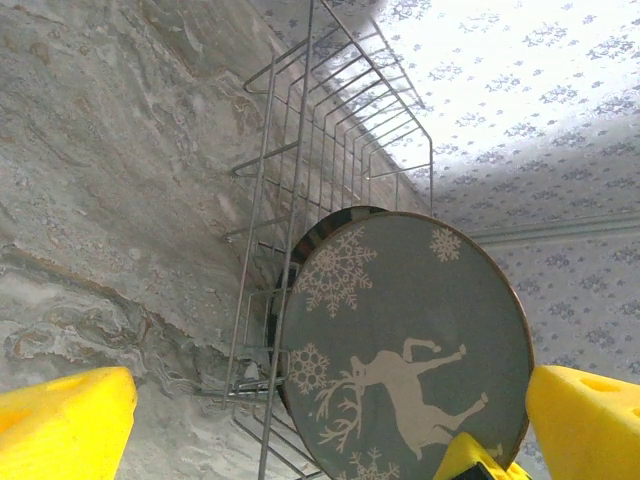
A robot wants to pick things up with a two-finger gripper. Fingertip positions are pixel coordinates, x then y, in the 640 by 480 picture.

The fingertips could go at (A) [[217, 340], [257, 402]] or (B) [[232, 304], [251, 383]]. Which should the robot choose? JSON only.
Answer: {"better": "A", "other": "finger_hits_object"}

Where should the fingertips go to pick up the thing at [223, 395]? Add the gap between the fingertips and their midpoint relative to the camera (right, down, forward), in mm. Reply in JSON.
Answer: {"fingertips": [[199, 349], [237, 376]], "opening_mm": 57, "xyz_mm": [-104, 121, 385]}

